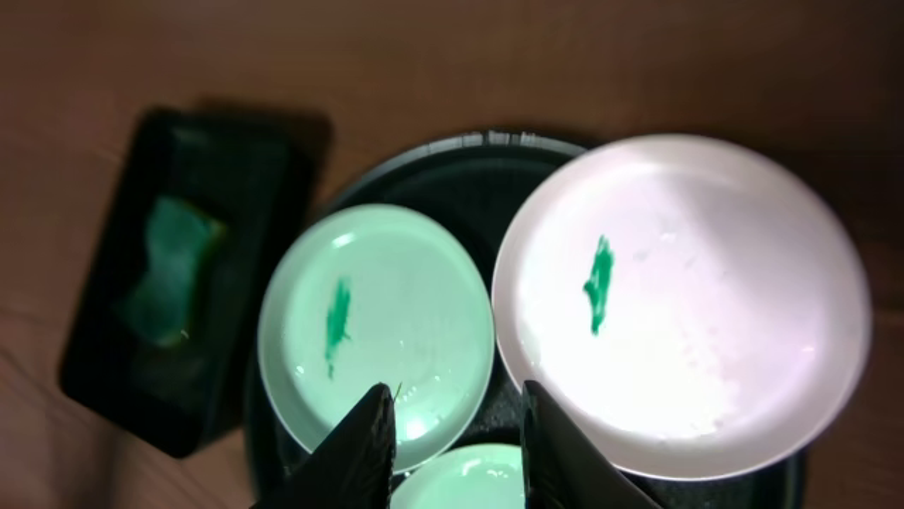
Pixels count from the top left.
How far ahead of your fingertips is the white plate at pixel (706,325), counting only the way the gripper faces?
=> 14.4 cm.
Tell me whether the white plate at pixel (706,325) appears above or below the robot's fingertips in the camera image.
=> Above.
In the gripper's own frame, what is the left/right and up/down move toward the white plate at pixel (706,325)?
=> Right by 14.4 cm, down by 7.2 cm.
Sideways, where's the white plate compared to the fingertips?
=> Right by 14.4 cm.
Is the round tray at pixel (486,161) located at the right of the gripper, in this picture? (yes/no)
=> Yes.
